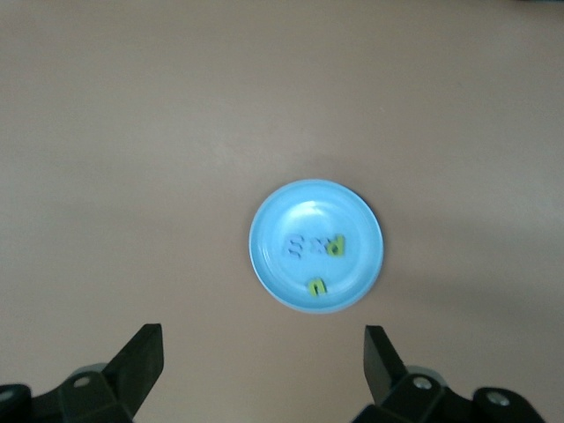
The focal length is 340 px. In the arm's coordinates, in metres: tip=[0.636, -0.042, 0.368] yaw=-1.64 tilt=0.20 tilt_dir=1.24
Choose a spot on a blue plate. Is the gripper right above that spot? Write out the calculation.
Blue plate: pixel (315, 244)
Spot straight below the gripper: (324, 246)
Offset right in the picture ~ -0.014 m
Offset up in the picture ~ 0.004 m
Picture right, in the arm's axes = (cos(yaw), sin(yaw)) = (cos(-1.64), sin(-1.64)) = (-0.069, -0.998)
Picture up, in the arm's axes = (-sin(yaw), cos(yaw)) = (0.998, -0.069)
Move = offset right * picture right + offset up * picture up = -0.014 * (-0.069, -0.998) + 0.004 * (0.998, -0.069) = (0.005, 0.014) m
Goal = tip + move = (0.636, -0.042) + (0.005, 0.014) = (0.641, -0.028) m
Length of the move = sqrt(0.005**2 + 0.014**2) = 0.015 m
Lined up (within 0.02 m)? 0.015 < 0.02, so yes
